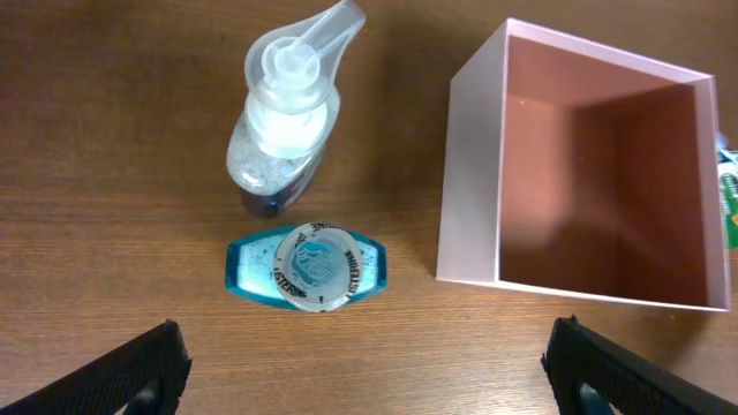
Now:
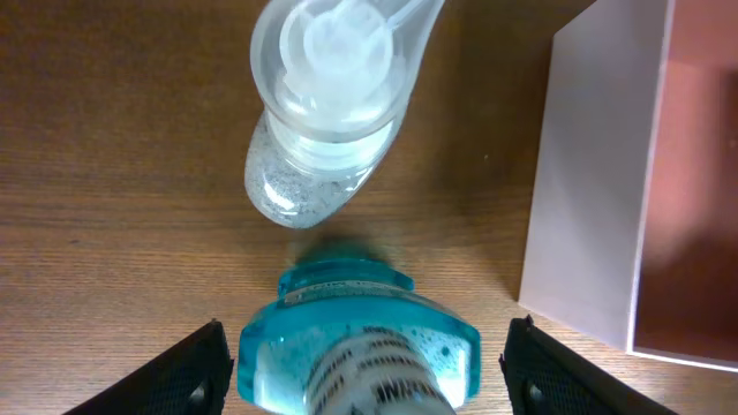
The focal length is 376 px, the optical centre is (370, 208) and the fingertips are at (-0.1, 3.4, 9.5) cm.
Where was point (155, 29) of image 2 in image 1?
[145, 67]
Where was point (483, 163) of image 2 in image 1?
[404, 171]
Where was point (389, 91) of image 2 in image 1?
[319, 89]
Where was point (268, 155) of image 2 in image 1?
[243, 143]
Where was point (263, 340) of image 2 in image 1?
[245, 245]
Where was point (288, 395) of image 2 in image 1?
[259, 278]
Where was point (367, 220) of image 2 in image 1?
[315, 215]
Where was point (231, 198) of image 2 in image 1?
[204, 198]
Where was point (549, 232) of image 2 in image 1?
[452, 217]
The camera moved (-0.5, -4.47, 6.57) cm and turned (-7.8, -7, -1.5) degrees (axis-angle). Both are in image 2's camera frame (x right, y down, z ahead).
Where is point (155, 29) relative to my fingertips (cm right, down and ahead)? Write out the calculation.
Same point in image 1: (145, 67)
Lens distortion: small
Corrected for the turn = (145, 67) rotated by (7.8, 7, 1.5) degrees = (196, 11)
Shift in x = 196 - 155 = 41 px
Pixels from centre = 196 - 370 = -174 px
Depth = (focal length × move right - pixels from centre × move ahead) / shift = (376 × (-0.5) - (-174) × 6.57) / 41 = (-188 - (-1143.18)) / 41 = 955.18 / 41 = 23.3 cm
Right of the camera ≈ -13.6 cm
Down from the camera ≈ -11.2 cm
From the fingertips = (right, down, depth) - fingertips = (-13.6, -11.2, 23.3) - (-0.1, 3.4, 9.5) = (-13.5, -14.6, 13.8) cm
Between the fingers? no
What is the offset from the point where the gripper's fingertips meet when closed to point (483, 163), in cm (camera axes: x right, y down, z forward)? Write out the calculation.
Same point in image 1: (404, 171)
Lens distortion: small
Corrected for the turn = (404, 171) rotated by (7.8, 7, 1.5) degrees = (454, 119)
Shift in y = 119 - 163 = -44 px
Pixels from centre = 119 - 208 = -89 px
Depth = (focal length × move down - pixels from centre × move ahead) / shift = (376 × (-4.47) - (-89) × 6.57) / (-44) = (-1680.72 - (-584.73)) / (-44) = -1095.99 / (-44) = 24.9 cm
Right of the camera = (x - centre x) × depth / focal length = (483 - 370) × 24.9 / 376 = 7.5 cm
Down from the camera = (y - centre y) × depth / focal length = (163 - 208) × 24.9 / 376 = -3.0 cm
From the fingertips = (right, down, depth) - fingertips = (7.5, -3.0, 24.9) - (-0.1, 3.4, 9.5) = (7.6, -6.4, 15.4) cm
Between the fingers? no
